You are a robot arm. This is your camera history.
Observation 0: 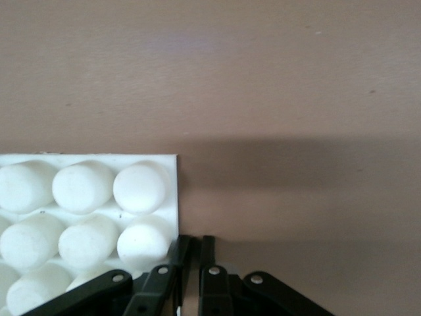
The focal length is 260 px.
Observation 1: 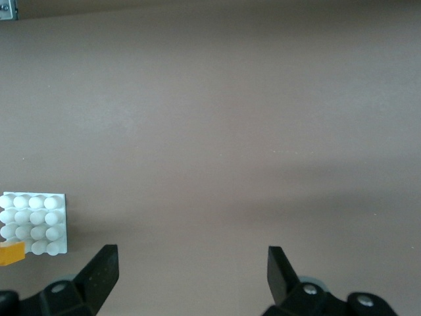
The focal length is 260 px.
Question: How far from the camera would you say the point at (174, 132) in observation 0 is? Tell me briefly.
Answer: Around 0.14 meters.

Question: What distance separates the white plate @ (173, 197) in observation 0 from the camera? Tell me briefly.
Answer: About 0.14 meters.

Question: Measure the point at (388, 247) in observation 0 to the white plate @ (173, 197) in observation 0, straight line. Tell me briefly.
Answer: ~0.13 meters

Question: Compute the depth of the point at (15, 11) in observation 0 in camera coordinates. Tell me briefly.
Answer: About 0.13 meters from the camera.

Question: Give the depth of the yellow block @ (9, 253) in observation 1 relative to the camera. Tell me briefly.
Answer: Roughly 0.38 meters.

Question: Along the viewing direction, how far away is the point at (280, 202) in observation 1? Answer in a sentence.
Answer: That's 0.50 meters.

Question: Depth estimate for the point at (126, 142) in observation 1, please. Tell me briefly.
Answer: Depth: 0.51 meters.

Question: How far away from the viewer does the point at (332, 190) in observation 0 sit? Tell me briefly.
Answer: Depth: 0.15 meters.

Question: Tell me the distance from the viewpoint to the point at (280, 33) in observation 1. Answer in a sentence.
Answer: I'd estimate 0.47 meters.

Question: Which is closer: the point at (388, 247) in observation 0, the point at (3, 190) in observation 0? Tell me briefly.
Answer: Closer: the point at (3, 190) in observation 0

